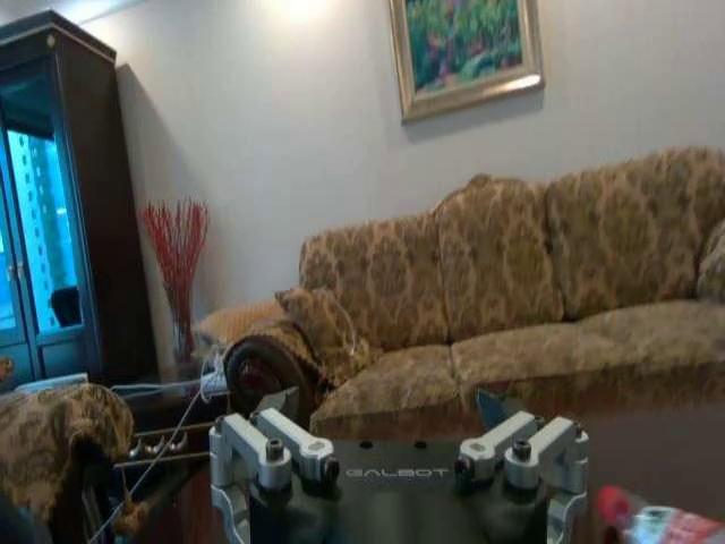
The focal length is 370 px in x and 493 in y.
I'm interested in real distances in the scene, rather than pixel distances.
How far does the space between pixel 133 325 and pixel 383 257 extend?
1.599 m

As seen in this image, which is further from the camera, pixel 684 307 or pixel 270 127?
pixel 270 127

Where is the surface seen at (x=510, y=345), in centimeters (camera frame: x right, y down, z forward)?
(55.2, 20.0, 140.6)

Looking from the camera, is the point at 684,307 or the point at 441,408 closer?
the point at 441,408

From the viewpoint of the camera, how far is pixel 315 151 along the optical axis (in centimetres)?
221.7

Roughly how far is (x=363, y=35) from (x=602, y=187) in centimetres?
141.1

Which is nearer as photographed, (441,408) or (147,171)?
(441,408)

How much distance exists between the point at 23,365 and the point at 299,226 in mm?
1674

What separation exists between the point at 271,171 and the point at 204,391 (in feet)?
3.755

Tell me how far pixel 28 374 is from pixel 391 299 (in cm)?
209.7

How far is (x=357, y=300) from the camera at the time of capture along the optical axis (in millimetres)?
1840

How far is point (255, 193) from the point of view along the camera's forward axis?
228.3 centimetres

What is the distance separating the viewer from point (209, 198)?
233.4 centimetres

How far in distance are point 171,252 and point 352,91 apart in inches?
50.79

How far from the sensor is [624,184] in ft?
5.508

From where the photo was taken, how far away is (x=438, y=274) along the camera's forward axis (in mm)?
1816

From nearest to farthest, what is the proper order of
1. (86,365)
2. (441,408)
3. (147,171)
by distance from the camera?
(441,408) < (86,365) < (147,171)

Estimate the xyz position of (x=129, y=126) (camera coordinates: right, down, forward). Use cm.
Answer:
(-156.3, -73.8, 241.5)

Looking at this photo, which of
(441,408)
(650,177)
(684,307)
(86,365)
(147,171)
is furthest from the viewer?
(147,171)

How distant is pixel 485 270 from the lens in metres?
1.766

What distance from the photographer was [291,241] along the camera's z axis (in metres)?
2.250

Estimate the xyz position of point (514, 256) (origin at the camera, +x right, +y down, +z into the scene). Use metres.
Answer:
(0.709, -0.068, 1.752)

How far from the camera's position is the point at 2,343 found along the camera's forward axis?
2.109 meters
